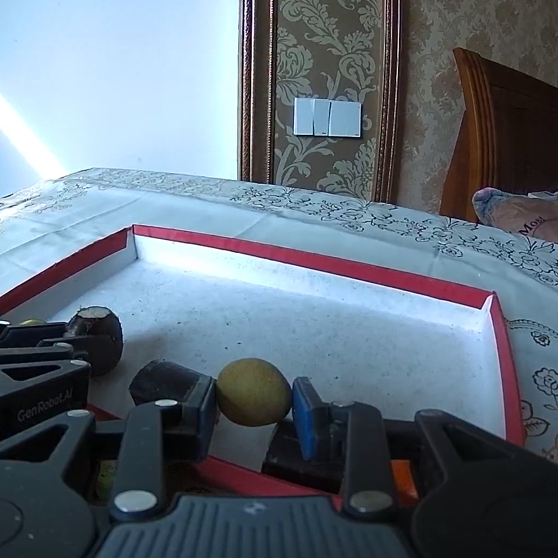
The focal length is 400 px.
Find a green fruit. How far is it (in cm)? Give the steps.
Position in the image: (254, 395)
Opposite edges: (254, 358), (254, 426)
Span in the image = 426 - 358 = 68 px
True span ≈ 2.4 cm
Distance = focal length · true span / span in the image = 400 · 2.4 / 68 = 14.1 cm
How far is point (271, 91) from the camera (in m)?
0.830
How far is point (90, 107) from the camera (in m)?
0.812
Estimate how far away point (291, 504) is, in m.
0.056
